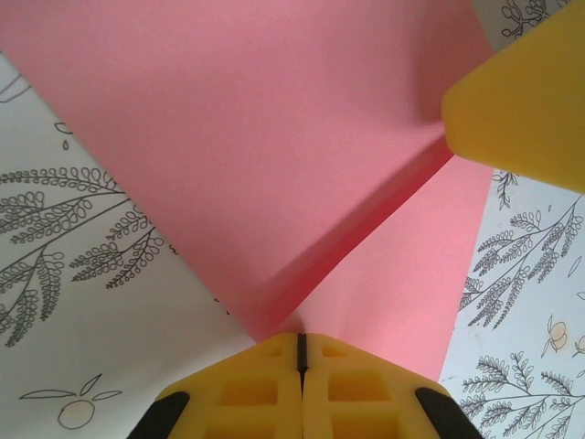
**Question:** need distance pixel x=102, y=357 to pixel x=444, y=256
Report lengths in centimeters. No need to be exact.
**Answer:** Somewhere around 11 cm.

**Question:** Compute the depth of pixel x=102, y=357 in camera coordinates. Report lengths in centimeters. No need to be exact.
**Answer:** It's 9 cm away.

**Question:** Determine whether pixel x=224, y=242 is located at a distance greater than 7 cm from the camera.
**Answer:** yes

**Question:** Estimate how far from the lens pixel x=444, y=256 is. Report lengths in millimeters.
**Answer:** 125 mm from the camera.

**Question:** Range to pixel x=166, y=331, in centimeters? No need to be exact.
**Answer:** Roughly 10 cm from the viewpoint.

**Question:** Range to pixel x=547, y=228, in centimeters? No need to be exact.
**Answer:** 14 cm, roughly.

